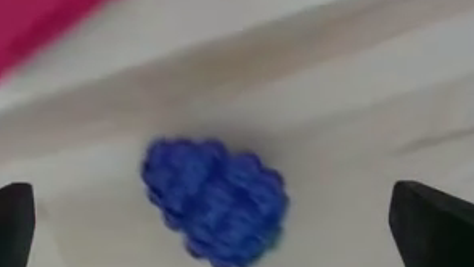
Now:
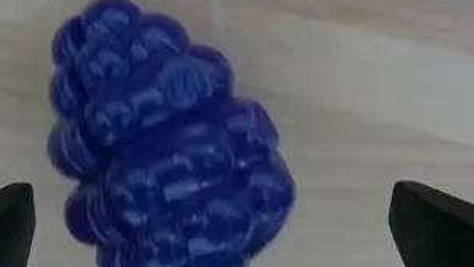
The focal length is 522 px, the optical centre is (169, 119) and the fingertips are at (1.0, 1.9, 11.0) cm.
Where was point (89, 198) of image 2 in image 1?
[185, 237]
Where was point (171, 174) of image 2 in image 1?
[210, 209]
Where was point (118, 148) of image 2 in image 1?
[184, 210]
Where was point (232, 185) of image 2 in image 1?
[241, 200]
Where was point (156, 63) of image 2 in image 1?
[183, 163]
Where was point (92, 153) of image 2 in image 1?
[175, 217]
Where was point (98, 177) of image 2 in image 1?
[183, 226]
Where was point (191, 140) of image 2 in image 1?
[212, 191]
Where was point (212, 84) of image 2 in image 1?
[213, 159]
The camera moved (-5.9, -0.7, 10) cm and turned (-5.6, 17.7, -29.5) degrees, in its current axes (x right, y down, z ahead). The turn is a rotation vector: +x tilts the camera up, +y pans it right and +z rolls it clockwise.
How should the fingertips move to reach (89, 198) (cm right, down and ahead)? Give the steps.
Match in image 1: (185, 237)
Lens distortion: small
With the camera's turn undone = (185, 237) rotated by (5.6, -17.7, 29.5) degrees = (-23, 141)
Shift in x = -23 − 89 = -112 px
Pixels from centre = -23 − 169 = -192 px
Depth = (focal length × move right − pixels from centre × move ahead) ÷ shift = (522 × (-5.9) − (-192) × 10) ÷ (-112) = (-3079.8 − (-1920)) ÷ (-112) = -1159.8 ÷ (-112) = 10.4 cm
Right of the camera = (x − centre x) × depth ÷ focal length = (89 − 169) × 10.4 ÷ 522 = -1.6 cm
Down from the camera = (y − centre y) × depth ÷ focal length = (198 − 119) × 10.4 ÷ 522 = 1.6 cm
Offset = (right, down, depth) − fingertips = (-1.6, 1.6, 10.4) − (1.0, 1.9, 11.0) = (-2.6, -0.3, -0.6) cm
Between the fingers? maybe
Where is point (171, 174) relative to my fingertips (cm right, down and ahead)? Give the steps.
Match in image 1: (210, 209)
Lens distortion: small
With the camera's turn undone = (210, 209) rotated by (5.6, -17.7, 29.5) degrees = (16, 128)
Shift in x = 16 − 171 = -155 px
Pixels from centre = 16 − 169 = -153 px
Depth = (focal length × move right − pixels from centre × move ahead) ÷ shift = (522 × (-5.9) − (-153) × 10) ÷ (-155) = (-3079.8 − (-1530)) ÷ (-155) = -1549.8 ÷ (-155) = 10.0 cm
Right of the camera = (x − centre x) × depth ÷ focal length = (171 − 169) × 10.0 ÷ 522 = 0.0 cm
Down from the camera = (y − centre y) × depth ÷ focal length = (174 − 119) × 10.0 ÷ 522 = 1.1 cm
Offset = (right, down, depth) − fingertips = (0.0, 1.1, 10.0) − (1.0, 1.9, 11.0) = (-1.0, -0.8, -1.0) cm
Between the fingers? maybe
